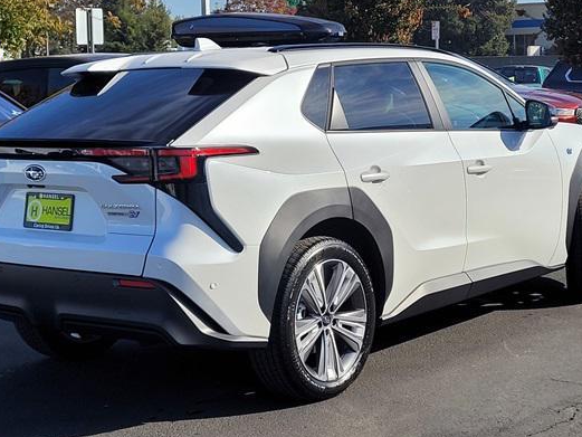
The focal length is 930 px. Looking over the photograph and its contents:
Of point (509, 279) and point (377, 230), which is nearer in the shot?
point (377, 230)

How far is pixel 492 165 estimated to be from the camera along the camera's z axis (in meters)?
5.48

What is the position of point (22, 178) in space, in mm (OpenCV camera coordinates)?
(-1255, -188, 4353)

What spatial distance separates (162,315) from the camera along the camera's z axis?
394 cm

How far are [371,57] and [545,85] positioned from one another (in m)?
15.0

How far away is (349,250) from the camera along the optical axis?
4.55 m

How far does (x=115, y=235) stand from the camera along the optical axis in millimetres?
4049

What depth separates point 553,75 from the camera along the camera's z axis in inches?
769

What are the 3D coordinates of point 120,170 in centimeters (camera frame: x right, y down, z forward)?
(-74, -21, 405)

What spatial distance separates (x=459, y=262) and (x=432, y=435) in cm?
137

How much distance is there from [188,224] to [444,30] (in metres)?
77.0

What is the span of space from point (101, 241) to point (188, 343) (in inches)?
23.3

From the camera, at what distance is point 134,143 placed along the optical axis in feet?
13.4

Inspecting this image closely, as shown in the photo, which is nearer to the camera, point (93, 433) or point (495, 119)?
point (93, 433)

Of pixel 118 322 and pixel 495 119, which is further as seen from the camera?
pixel 495 119

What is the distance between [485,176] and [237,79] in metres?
1.76

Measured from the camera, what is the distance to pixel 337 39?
6.68 m

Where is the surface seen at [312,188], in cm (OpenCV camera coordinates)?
(10, -14, 437)

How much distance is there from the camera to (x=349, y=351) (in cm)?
468

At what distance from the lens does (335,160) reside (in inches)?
179

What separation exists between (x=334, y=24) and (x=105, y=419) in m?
3.20
